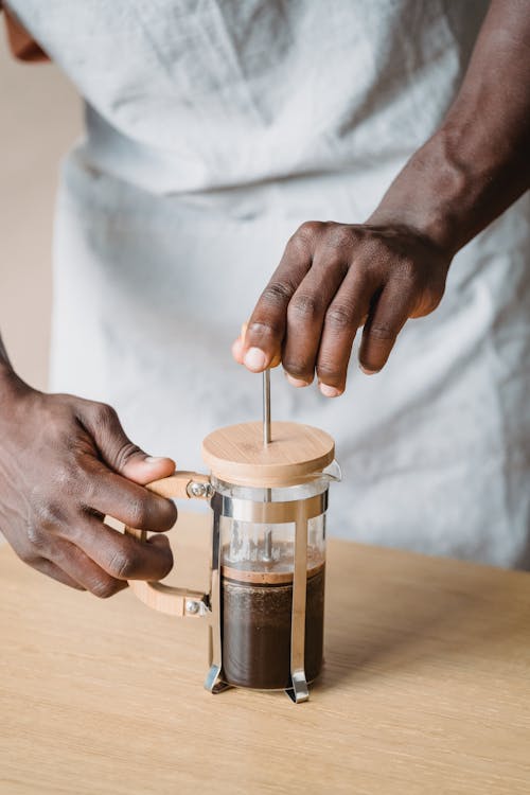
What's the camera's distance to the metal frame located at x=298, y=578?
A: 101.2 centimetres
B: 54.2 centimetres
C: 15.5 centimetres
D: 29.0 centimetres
A
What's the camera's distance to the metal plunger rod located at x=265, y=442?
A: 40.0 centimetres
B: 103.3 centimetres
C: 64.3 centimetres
B
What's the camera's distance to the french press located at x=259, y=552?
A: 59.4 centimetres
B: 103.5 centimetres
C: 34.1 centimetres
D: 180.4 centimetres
B
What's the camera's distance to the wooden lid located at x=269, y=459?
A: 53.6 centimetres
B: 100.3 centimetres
B
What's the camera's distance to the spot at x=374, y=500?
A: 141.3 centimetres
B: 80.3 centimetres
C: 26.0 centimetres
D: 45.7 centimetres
A
